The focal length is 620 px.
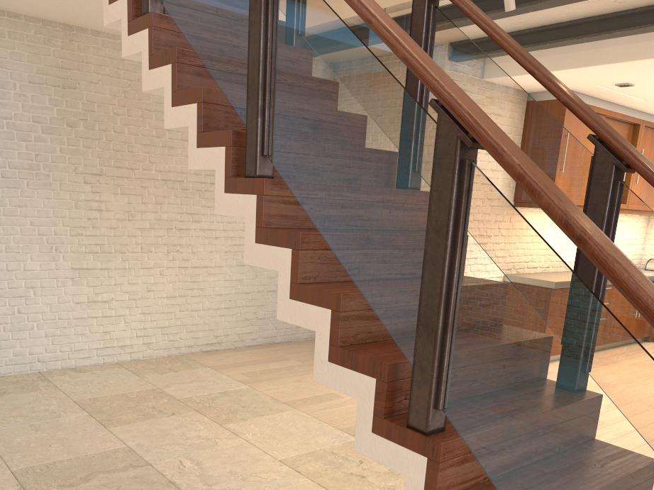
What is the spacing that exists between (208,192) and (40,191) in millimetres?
1578

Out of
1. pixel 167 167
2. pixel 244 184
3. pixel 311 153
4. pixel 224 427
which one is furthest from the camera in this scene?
pixel 167 167

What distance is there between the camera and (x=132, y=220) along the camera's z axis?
580 cm

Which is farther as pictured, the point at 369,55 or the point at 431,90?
the point at 369,55

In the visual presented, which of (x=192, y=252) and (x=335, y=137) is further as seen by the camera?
(x=192, y=252)

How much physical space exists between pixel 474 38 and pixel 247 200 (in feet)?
12.8

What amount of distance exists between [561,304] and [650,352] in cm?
94

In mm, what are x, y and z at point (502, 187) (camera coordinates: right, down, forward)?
(757, -239, 2774)

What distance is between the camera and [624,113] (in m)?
7.35

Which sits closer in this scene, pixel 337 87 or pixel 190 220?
pixel 337 87

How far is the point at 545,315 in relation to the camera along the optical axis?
1.61 meters

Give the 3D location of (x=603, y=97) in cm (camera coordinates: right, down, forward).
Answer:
(287, -149, 687)

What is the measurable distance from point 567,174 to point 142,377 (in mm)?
4055

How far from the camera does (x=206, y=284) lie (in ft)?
20.8

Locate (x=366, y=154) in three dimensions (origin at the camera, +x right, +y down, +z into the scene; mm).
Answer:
(129, -291, 2130)

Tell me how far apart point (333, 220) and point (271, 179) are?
1.30 feet

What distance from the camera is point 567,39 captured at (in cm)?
514

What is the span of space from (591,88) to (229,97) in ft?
15.7

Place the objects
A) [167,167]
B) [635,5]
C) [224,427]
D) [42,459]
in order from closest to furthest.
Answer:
[42,459], [224,427], [635,5], [167,167]

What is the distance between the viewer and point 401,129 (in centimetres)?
201

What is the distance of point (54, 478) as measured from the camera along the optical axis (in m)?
3.29

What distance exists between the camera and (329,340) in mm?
2197

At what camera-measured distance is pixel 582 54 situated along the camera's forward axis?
5.61 metres
